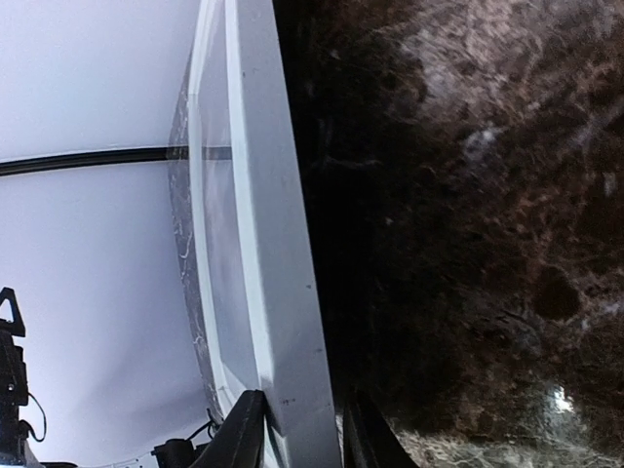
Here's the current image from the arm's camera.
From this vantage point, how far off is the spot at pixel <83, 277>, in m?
Roughly 0.726 m.

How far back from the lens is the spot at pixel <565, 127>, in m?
Looks like 0.072 m.

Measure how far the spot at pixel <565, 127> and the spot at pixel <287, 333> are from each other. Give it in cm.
Somewhere around 9.7 cm.

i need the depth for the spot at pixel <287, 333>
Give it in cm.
About 8.0 cm.

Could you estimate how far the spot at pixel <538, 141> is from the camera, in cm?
It's roughly 8.1 cm from the lens.

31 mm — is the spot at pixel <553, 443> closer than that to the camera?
no

